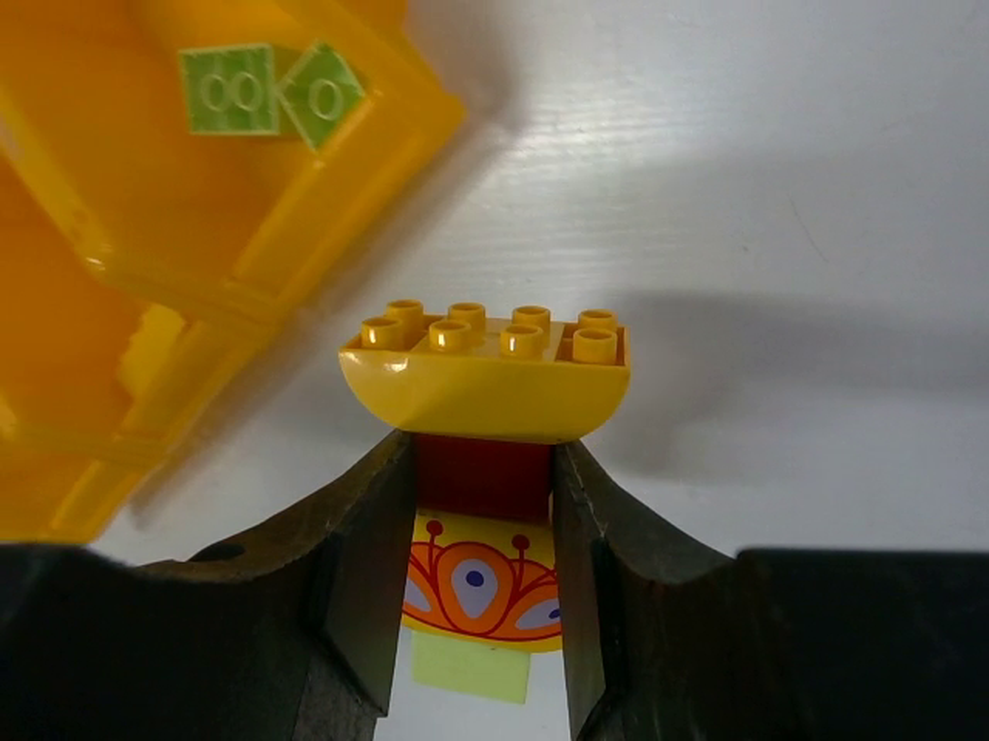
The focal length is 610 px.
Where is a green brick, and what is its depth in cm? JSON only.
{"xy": [227, 81], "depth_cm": 23.0}
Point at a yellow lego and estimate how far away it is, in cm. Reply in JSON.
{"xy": [527, 377], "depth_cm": 12.4}
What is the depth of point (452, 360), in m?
0.12
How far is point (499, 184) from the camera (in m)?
0.22
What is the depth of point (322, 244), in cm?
21.5
